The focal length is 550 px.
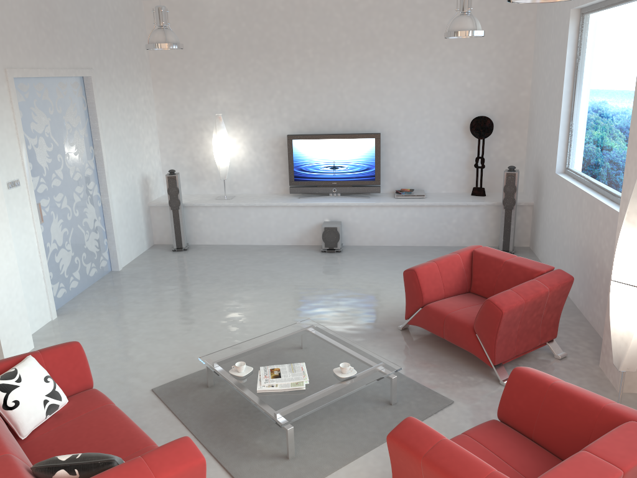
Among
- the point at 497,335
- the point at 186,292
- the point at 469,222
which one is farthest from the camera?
the point at 469,222

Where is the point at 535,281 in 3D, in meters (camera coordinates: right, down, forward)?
(1.81, 0.35, 4.59)

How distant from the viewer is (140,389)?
177 inches

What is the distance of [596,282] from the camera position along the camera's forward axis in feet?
17.1

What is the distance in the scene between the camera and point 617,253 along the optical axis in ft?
11.7

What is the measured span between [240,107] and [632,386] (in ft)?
20.4

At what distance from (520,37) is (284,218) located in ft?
13.4

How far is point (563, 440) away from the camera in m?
2.98

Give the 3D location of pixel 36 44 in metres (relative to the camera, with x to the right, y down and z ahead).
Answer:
(-2.85, -1.97, 5.58)

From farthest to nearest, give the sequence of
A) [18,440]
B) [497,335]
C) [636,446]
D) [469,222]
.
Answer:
1. [469,222]
2. [497,335]
3. [18,440]
4. [636,446]

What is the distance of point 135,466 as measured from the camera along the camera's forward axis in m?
2.57

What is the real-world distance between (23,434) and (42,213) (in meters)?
3.15

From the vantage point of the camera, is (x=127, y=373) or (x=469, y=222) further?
(x=469, y=222)

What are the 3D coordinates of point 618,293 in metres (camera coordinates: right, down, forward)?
(1.96, 0.36, 3.62)

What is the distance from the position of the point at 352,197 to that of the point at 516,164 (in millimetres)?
2425

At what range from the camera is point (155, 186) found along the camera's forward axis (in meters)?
8.44

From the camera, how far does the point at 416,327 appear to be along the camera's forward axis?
17.8 feet

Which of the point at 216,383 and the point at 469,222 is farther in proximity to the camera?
the point at 469,222

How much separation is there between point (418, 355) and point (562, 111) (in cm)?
345

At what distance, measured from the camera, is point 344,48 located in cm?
783

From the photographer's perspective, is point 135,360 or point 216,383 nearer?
point 216,383

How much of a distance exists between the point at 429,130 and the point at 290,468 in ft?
18.8

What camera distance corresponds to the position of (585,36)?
5928 millimetres
